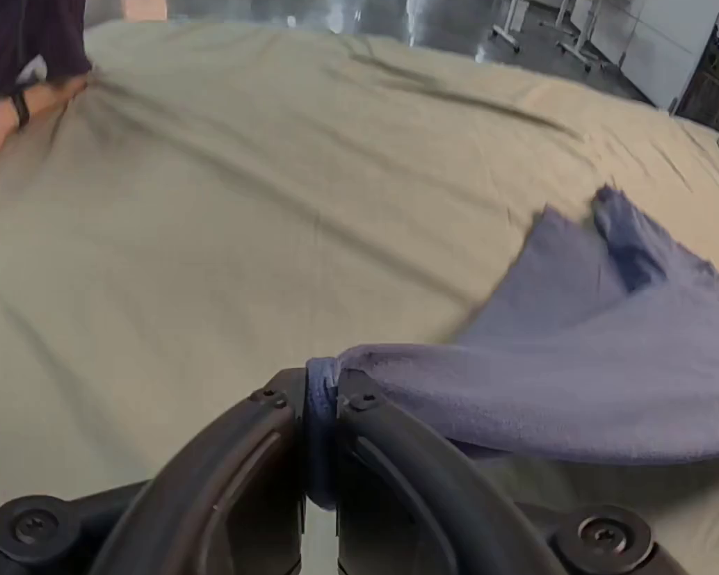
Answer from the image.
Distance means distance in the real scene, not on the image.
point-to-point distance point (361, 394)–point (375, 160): 40.1 cm
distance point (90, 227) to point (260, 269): 17.9 cm
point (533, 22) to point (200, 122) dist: 458.0 cm
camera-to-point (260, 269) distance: 32.9 cm
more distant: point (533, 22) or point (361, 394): point (533, 22)
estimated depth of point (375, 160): 45.4 cm
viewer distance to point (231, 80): 54.4 cm
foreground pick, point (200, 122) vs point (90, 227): point (90, 227)
